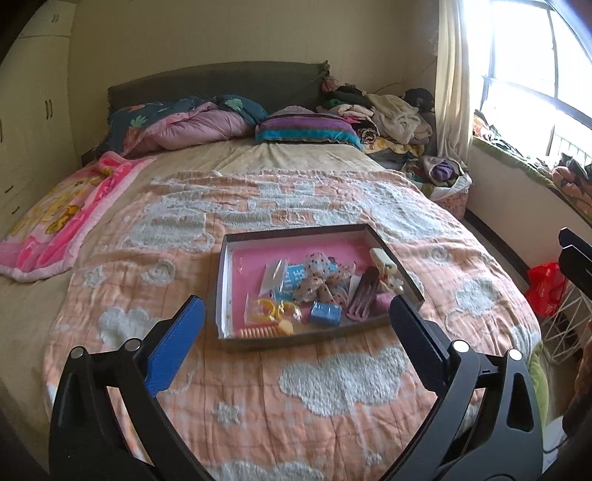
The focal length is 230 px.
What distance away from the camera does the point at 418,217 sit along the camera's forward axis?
0.586 meters

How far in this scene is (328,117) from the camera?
123.3cm

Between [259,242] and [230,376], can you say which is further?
[259,242]

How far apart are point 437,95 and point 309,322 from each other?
2.027 metres

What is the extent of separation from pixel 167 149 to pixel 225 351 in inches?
50.39

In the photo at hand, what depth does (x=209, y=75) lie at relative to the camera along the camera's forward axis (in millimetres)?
1556

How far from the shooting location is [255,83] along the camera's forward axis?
1668 mm

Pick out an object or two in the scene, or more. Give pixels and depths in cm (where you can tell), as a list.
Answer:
- white clip [383,259]: 37.1 cm
- shallow box [296,232]: 45.2 cm
- clear bag [266,310]
- dark red clip [365,296]: 32.3 cm
- red bag [546,289]
- pink blanket [55,221]

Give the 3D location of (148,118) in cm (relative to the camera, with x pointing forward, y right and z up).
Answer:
(96.0, -82.8, 66.1)

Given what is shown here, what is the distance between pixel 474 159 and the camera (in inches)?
53.13

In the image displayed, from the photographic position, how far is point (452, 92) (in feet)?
4.094

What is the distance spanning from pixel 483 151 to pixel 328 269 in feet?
5.983

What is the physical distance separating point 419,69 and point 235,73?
5.860ft

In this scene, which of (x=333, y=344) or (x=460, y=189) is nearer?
(x=333, y=344)

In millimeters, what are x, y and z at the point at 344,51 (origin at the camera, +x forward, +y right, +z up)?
(1701, 495, 1851)

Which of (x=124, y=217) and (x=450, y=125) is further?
(x=450, y=125)

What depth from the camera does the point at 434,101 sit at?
154.3 cm

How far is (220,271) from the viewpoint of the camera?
348mm
